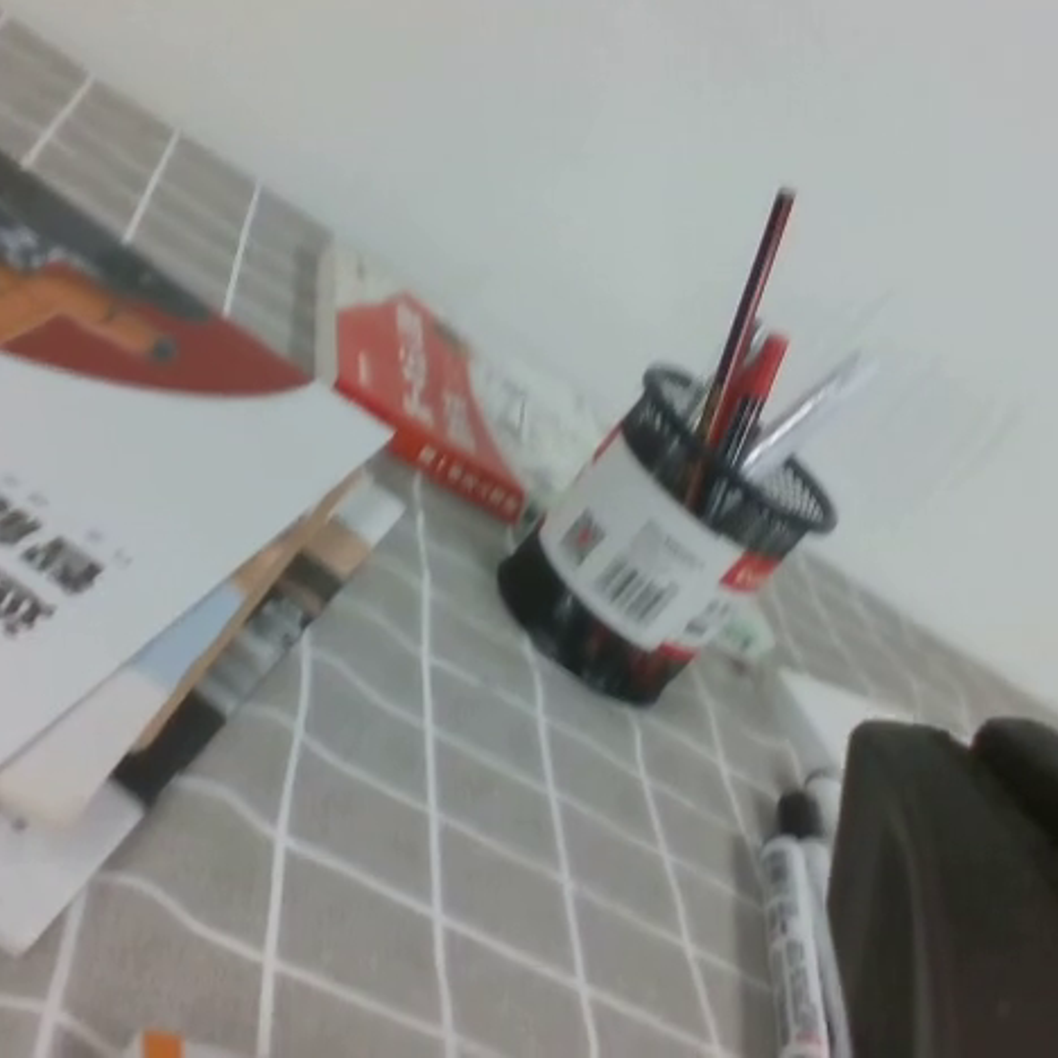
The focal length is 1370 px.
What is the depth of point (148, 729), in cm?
31.9
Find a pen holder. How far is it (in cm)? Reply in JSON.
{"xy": [627, 582], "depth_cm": 48.9}
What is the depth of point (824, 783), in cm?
52.8
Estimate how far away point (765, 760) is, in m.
0.556
